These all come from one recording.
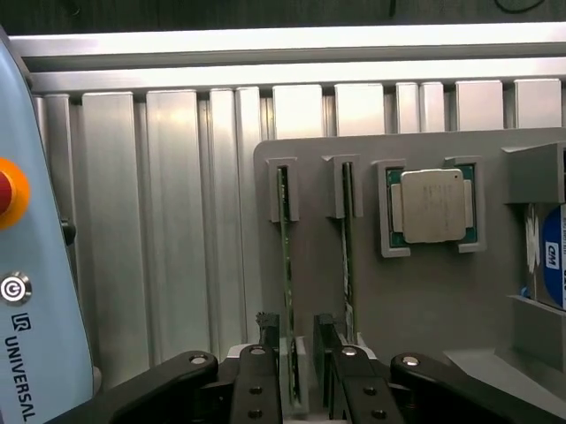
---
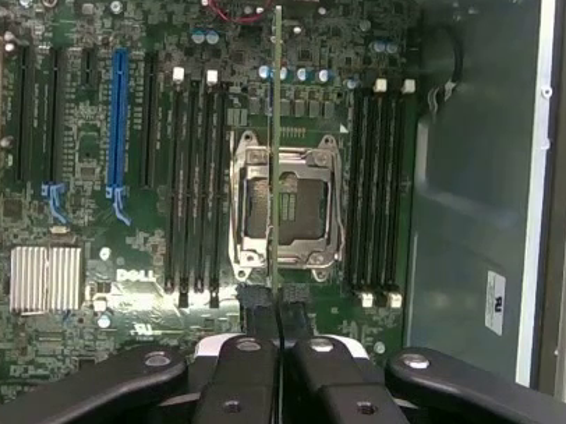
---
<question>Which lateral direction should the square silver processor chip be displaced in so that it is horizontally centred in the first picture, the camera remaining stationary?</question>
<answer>left</answer>
